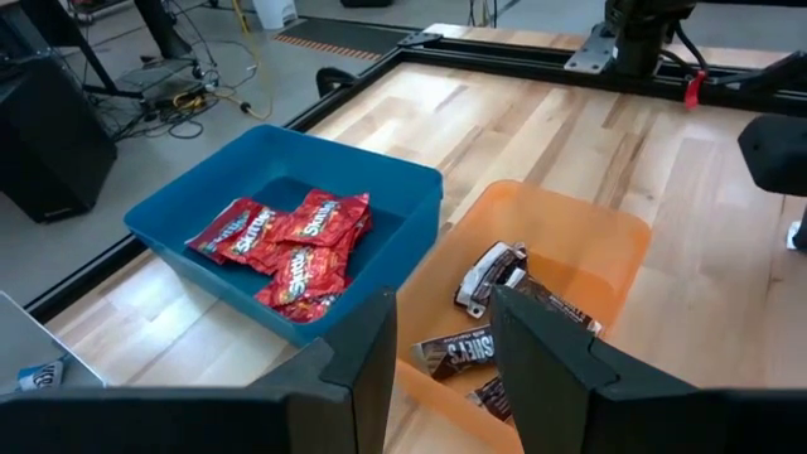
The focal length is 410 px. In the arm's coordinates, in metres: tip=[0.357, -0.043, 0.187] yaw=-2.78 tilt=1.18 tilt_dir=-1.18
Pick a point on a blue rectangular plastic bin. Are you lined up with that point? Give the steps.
Blue rectangular plastic bin: pixel (275, 163)
Where the gripper would land if lowered straight down: below the picture
Error right in the picture ≈ -0.183 m
Error up in the picture ≈ 0.354 m
Picture right, in the arm's axes = (cos(yaw), sin(yaw)) = (cos(-2.78), sin(-2.78)) = (-0.935, -0.354)
Picture up, in the arm's axes = (-sin(yaw), cos(yaw)) = (0.354, -0.935)
Move = error right × picture right + error up × picture up = -0.183 × (-0.935, -0.354) + 0.354 × (0.354, -0.935) = (0.296, -0.266) m
Goal = tip + move = (0.357, -0.043) + (0.296, -0.266) = (0.653, -0.309) m
Distance to move = √(0.296² + (-0.266)²) = 0.398 m
Lined up (within 0.02 m)? 0.398 ≥ 0.02, so no
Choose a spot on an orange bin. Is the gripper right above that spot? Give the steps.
Orange bin: pixel (586, 240)
Where the gripper would land if lowered straight down: below the picture
Error right in the picture ≈ 0.127 m
Error up in the picture ≈ 0.173 m
Picture right, in the arm's axes = (cos(yaw), sin(yaw)) = (cos(-2.78), sin(-2.78)) = (-0.935, -0.354)
Picture up, in the arm's axes = (-sin(yaw), cos(yaw)) = (0.354, -0.935)
Move = error right × picture right + error up × picture up = 0.127 × (-0.935, -0.354) + 0.173 × (0.354, -0.935) = (-0.058, -0.207) m
Goal = tip + move = (0.357, -0.043) + (-0.058, -0.207) = (0.299, -0.250) m
Distance to move = √((-0.058)² + (-0.207)²) = 0.215 m
Lined up (within 0.02 m)? 0.215 ≥ 0.02, so no
